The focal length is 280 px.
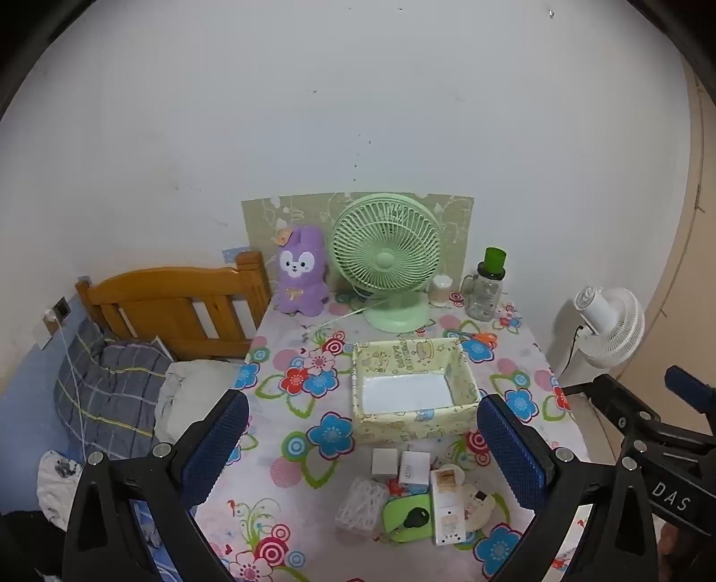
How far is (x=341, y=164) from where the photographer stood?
577 millimetres

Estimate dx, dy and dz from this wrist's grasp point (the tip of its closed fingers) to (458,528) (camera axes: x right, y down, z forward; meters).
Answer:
(0.134, 0.264, 0.149)

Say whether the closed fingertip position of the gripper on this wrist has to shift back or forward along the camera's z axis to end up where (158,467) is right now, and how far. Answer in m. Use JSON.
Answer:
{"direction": "back", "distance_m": 0.077}

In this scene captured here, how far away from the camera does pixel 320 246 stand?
66.1 centimetres

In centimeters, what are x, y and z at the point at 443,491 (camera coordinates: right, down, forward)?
(11.7, 25.4, 32.0)

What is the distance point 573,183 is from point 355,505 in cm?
92.9

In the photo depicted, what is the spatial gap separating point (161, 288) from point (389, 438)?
829 millimetres

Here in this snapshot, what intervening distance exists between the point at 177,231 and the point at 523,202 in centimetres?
98.7

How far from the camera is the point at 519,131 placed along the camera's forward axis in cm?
49.2

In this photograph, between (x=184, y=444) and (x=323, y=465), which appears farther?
(x=323, y=465)

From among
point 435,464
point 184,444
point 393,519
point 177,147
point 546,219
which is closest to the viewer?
point 184,444

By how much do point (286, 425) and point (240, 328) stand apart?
50.9cm

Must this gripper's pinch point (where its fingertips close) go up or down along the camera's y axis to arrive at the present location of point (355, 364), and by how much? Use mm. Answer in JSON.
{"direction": "down", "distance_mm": 49}

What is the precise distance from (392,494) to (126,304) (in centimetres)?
108.9

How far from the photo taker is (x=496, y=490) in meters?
0.338

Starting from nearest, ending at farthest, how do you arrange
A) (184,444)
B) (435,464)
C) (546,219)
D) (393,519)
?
(184,444)
(393,519)
(435,464)
(546,219)

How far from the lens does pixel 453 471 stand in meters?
0.339

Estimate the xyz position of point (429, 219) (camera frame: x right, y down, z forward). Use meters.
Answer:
(0.118, -0.162, 0.449)

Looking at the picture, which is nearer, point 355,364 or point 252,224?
point 355,364

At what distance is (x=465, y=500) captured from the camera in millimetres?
328

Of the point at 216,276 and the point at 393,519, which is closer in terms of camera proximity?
the point at 393,519

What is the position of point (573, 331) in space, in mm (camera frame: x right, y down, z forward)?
(879, 78, 896)

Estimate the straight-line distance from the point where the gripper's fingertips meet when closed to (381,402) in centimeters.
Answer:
37.9

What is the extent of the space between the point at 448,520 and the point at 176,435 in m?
0.591

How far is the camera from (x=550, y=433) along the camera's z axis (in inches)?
15.81

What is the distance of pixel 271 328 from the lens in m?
0.670

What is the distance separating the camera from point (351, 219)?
46.6 cm
